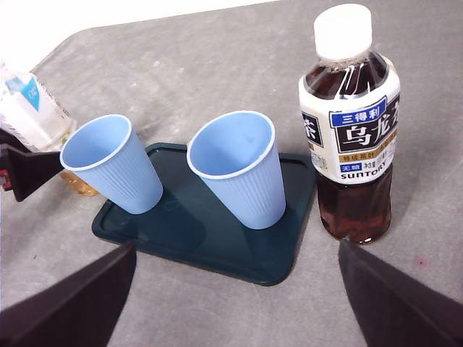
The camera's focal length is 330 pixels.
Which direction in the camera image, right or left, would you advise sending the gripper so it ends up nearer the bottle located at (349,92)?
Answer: Right
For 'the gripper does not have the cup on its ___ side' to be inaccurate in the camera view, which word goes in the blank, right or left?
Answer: Left
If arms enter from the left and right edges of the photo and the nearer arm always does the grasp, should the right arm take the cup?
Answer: No
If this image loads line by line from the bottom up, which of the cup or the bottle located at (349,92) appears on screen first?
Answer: The cup
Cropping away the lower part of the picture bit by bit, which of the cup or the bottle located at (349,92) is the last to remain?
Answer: The bottle
